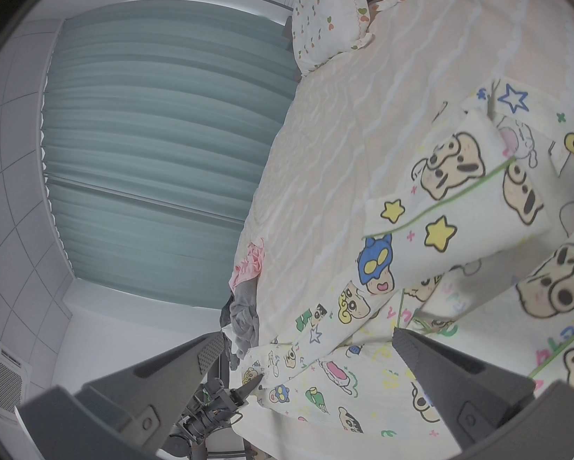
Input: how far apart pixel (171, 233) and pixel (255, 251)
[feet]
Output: ~4.9 ft
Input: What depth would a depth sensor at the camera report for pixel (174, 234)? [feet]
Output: ~5.7 ft
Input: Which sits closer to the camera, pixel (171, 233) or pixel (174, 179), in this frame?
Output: Pixel (174, 179)
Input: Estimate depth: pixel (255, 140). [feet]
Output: ~4.5 ft
